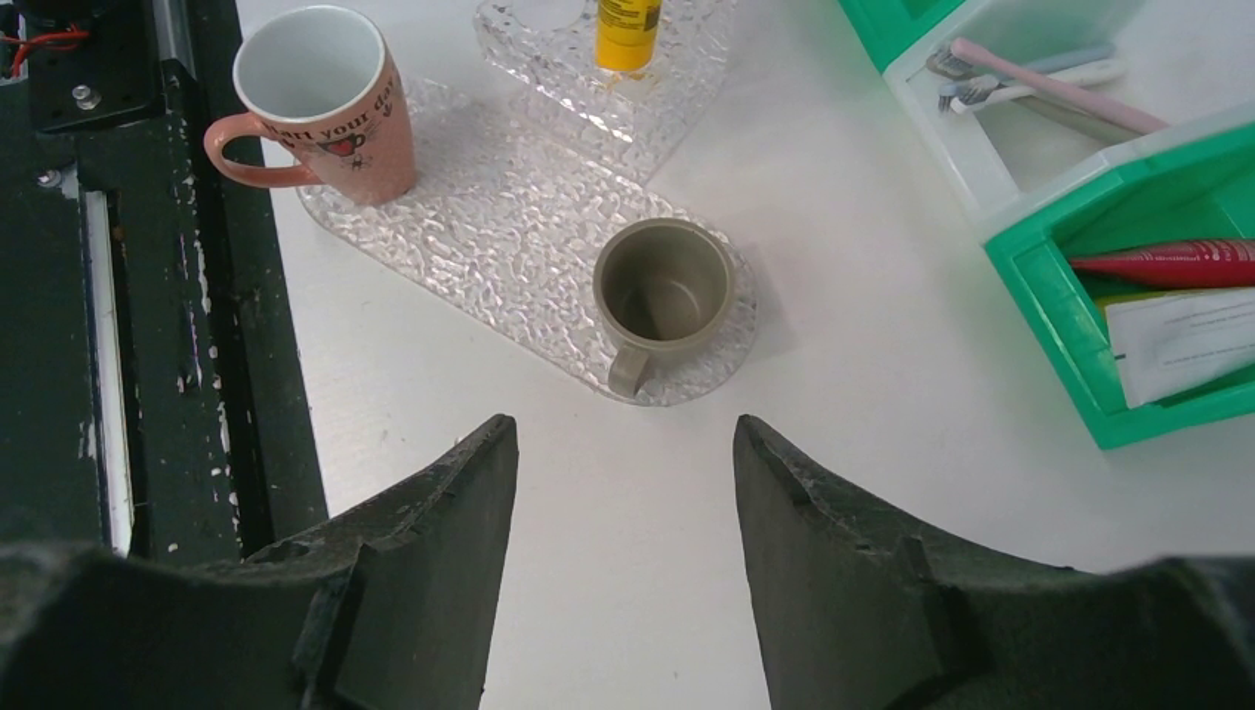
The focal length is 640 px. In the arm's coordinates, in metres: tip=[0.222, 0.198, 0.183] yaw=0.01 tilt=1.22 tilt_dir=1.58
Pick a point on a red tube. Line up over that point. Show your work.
Red tube: pixel (1200, 262)
Spot straight below the gripper: (629, 504)
Gap right in the image ≈ 0.296 m
Gap up in the image ≈ 0.118 m
Image right, in the arm's axes = (cos(yaw), sin(yaw)) = (cos(0.01), sin(0.01)) = (1.000, 0.010)
Image up, in the arm's axes = (-sin(yaw), cos(yaw)) = (-0.010, 1.000)
Move = gap right · image right + gap up · image up = 0.296 · (1.000, 0.010) + 0.118 · (-0.010, 1.000) = (0.295, 0.121) m
New position = tip + move = (0.222, 0.198) + (0.295, 0.121) = (0.517, 0.319) m
Length of the move = √(0.295² + 0.121²) = 0.319 m
Lined up before moving (within 0.02 m)? 0.319 ≥ 0.02, so no
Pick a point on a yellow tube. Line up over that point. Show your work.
Yellow tube: pixel (634, 52)
Spot straight below the gripper: (629, 504)
Gap right in the image ≈ 0.003 m
Gap up in the image ≈ 0.203 m
Image right, in the arm's axes = (cos(yaw), sin(yaw)) = (cos(0.01), sin(0.01)) = (1.000, 0.010)
Image up, in the arm's axes = (-sin(yaw), cos(yaw)) = (-0.010, 1.000)
Move = gap right · image right + gap up · image up = 0.003 · (1.000, 0.010) + 0.203 · (-0.010, 1.000) = (0.001, 0.203) m
New position = tip + move = (0.222, 0.198) + (0.001, 0.203) = (0.223, 0.401) m
Length of the move = √(0.001² + 0.203²) = 0.203 m
Lined up before moving (within 0.02 m)? 0.203 ≥ 0.02, so no
